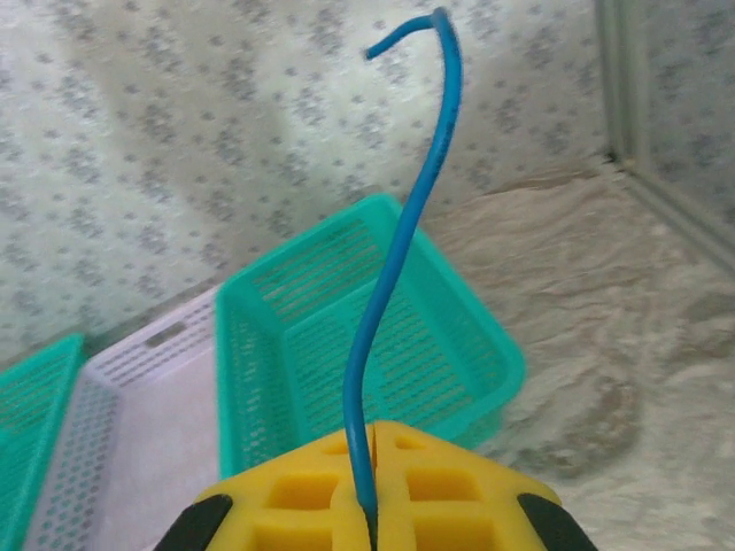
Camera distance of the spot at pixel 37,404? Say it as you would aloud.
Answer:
twenty-seven inches
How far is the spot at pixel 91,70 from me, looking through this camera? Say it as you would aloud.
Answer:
twenty inches
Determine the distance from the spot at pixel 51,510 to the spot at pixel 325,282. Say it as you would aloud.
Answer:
sixteen inches
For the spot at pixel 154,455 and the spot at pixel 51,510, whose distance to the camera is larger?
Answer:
the spot at pixel 154,455
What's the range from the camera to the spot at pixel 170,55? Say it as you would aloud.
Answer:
twenty inches
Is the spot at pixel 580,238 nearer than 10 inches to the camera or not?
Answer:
no
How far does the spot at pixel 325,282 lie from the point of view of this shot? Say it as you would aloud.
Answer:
twenty-four inches
